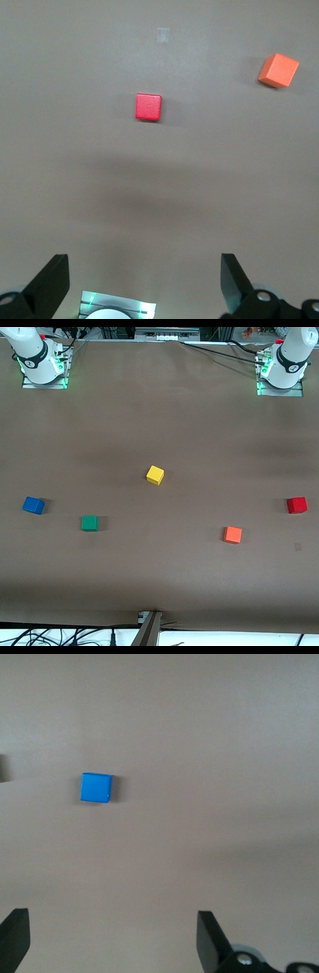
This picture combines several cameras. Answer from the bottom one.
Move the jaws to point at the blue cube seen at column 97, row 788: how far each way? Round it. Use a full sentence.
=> The sideways and vertical offset from the gripper's axis to the blue cube seen at column 97, row 788 is 5 centimeters to the left and 6 centimeters up.
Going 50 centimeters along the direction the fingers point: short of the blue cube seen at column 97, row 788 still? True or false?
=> False.
